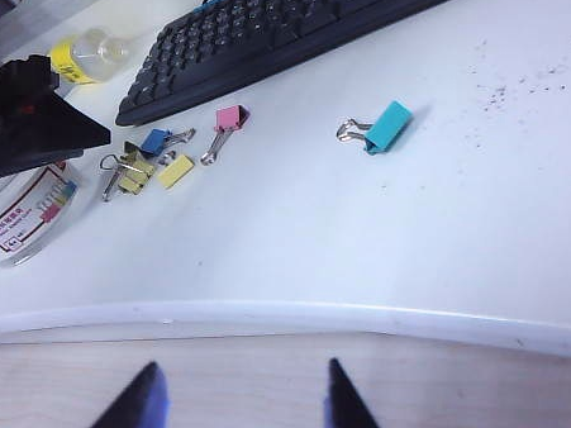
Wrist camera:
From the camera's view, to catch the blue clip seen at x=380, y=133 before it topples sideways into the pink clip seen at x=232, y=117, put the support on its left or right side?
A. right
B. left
B.
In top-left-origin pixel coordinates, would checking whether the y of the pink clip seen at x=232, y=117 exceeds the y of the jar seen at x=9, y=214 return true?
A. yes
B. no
B.
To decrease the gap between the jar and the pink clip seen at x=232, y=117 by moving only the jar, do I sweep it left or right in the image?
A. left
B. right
B.
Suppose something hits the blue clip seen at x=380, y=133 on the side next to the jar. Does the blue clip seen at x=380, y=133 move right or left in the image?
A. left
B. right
B.
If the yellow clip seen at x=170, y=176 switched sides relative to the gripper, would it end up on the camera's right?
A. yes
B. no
A.
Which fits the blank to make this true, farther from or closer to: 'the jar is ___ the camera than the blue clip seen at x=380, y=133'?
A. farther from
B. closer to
A.
